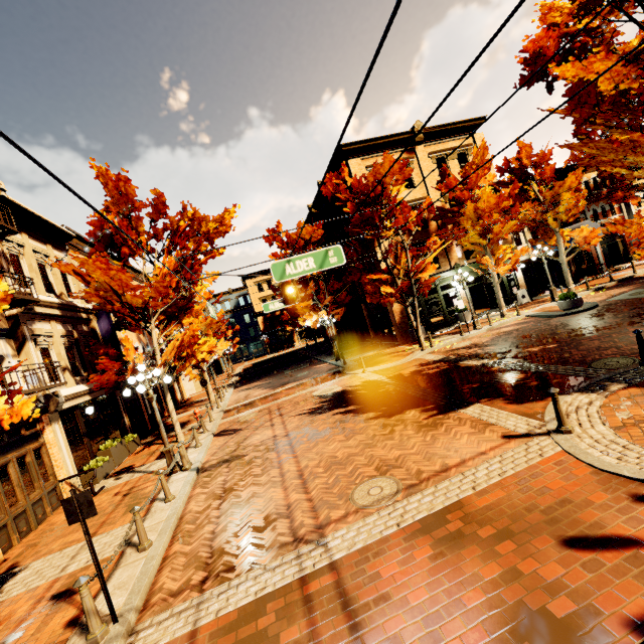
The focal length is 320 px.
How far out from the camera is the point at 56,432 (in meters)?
11.5

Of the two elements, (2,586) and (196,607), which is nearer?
(196,607)

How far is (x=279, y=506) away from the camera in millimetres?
6773

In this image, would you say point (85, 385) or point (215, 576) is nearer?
point (215, 576)

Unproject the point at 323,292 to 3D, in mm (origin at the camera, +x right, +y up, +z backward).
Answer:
(125, 2466, -26750)

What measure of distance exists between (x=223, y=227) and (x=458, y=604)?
15734mm

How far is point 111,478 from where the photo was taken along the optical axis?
12.1 m

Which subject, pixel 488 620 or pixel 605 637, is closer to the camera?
pixel 605 637

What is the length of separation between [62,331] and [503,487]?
16.4m

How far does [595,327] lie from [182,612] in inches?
603

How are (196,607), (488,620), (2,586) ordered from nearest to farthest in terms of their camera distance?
1. (488,620)
2. (196,607)
3. (2,586)

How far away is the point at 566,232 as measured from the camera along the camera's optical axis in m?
21.7

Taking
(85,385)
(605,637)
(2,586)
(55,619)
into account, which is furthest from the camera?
(85,385)

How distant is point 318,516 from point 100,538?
5550 millimetres

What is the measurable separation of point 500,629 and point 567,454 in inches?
136

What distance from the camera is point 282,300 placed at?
35.7 ft

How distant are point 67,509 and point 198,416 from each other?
10.2 meters

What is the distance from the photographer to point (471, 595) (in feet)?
12.0

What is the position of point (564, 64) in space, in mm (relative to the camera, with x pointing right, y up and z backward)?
(5323, 5655, -7082)

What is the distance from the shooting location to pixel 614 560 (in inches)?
139

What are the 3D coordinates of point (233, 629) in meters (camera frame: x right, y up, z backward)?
(-1.14, -3.98, -4.17)

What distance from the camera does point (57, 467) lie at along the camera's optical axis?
11.0 meters

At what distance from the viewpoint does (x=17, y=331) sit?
1126 cm
